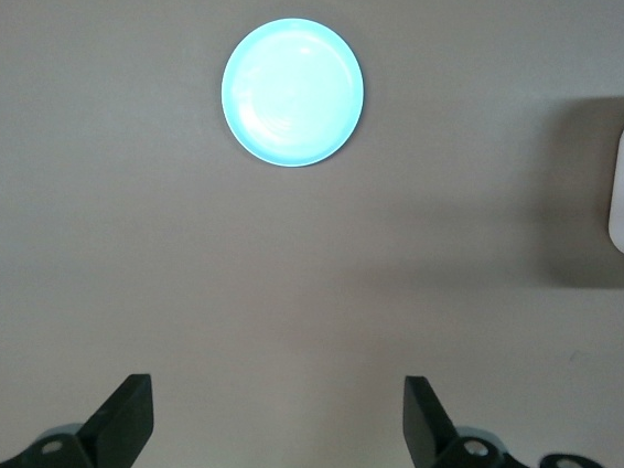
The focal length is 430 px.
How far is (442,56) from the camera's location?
0.560 meters

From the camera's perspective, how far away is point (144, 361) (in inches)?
25.71

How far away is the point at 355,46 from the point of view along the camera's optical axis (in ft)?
1.843

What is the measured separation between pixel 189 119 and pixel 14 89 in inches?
9.86

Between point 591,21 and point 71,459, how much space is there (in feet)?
2.255

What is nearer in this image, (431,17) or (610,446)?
(431,17)

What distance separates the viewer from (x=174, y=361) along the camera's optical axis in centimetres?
65.1

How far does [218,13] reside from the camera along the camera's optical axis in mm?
561

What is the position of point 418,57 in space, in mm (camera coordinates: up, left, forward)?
(230, -139, 561)

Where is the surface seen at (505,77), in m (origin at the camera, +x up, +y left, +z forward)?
(0.204, -0.253, 0.561)

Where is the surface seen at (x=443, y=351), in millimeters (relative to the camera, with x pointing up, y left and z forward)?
(-174, -194, 631)

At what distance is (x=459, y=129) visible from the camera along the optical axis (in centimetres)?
57.5

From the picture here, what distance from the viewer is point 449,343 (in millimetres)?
629

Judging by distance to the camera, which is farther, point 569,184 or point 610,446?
point 610,446

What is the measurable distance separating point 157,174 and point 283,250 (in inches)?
8.22

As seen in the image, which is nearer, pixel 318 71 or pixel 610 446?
pixel 318 71

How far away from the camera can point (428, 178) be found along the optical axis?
58.8 centimetres

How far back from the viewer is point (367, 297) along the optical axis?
621 millimetres

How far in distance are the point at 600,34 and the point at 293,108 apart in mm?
401

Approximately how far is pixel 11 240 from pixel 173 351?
294 millimetres

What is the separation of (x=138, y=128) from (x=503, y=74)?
496 mm
